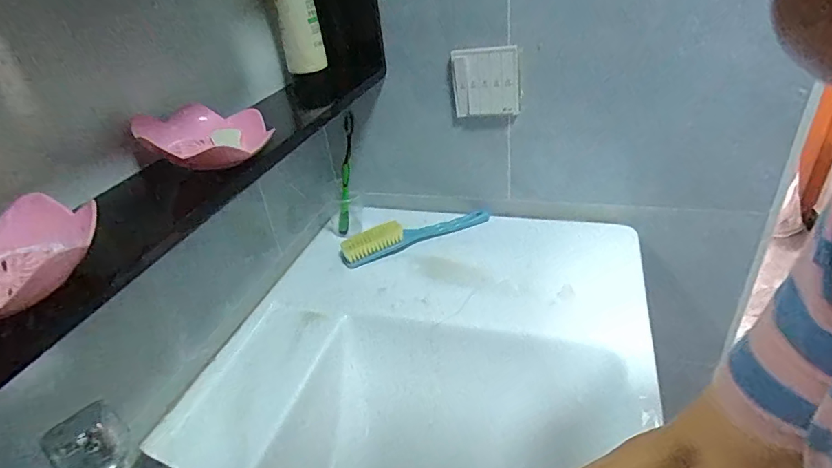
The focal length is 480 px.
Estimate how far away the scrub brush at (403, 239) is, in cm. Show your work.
Edge pixels: (342, 261), (485, 211)
True size across the line of sight ≈ 22.2 cm
Size in the image = √((485 − 342)² + (261 − 211)²) = 151 px
Depth = focal length × true size / size in the image = 480 × 22.2 / 151 = 70.6 cm
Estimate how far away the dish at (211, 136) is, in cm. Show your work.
Edge pixels: (130, 130), (275, 130)
True size across the line of sight ≈ 12.5 cm
Size in the image = 275 − 130 = 145 px
Depth = focal length × true size / size in the image = 480 × 12.5 / 145 = 41.4 cm
